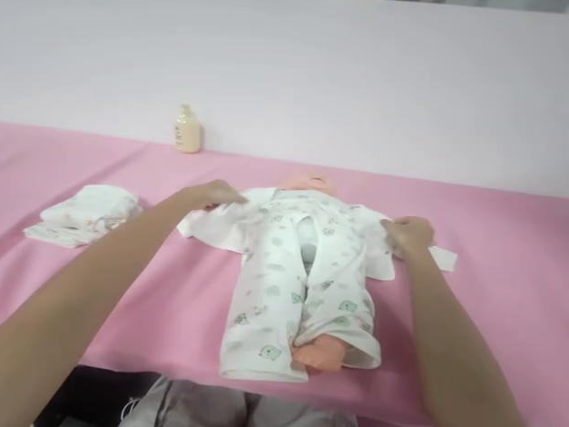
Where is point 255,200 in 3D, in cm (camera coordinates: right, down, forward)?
(-5.4, -3.0, 50.6)

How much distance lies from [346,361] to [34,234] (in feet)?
1.661

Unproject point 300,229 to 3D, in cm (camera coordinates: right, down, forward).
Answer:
(2.1, 3.2, 41.5)

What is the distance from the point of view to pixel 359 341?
302 mm

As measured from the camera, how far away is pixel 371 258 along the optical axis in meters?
0.506

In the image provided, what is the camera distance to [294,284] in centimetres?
34.2

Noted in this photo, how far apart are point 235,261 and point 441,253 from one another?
0.367 meters

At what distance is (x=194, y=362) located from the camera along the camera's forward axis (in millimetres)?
288

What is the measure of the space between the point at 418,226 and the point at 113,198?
0.515 meters

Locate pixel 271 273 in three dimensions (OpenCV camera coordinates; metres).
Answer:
(-0.018, 0.098, 0.341)

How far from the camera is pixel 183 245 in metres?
0.447

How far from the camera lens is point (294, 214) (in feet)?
1.386

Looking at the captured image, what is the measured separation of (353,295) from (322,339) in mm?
71

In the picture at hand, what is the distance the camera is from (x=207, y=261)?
0.418 m

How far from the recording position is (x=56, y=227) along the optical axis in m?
0.416

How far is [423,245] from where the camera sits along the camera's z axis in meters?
0.424
